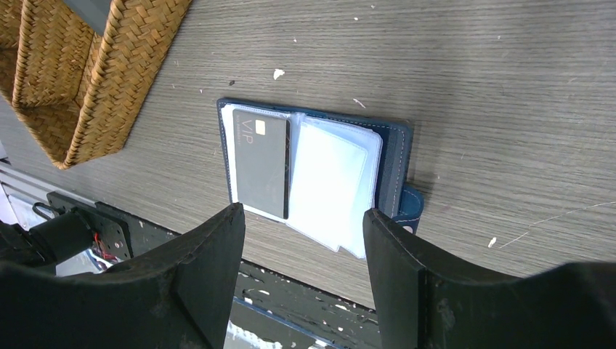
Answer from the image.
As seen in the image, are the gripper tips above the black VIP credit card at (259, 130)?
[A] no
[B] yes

A

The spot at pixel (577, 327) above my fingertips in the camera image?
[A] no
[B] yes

A

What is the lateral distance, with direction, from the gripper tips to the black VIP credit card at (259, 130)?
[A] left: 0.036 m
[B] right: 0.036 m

A

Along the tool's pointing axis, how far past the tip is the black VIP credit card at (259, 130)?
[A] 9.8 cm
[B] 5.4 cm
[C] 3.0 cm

A

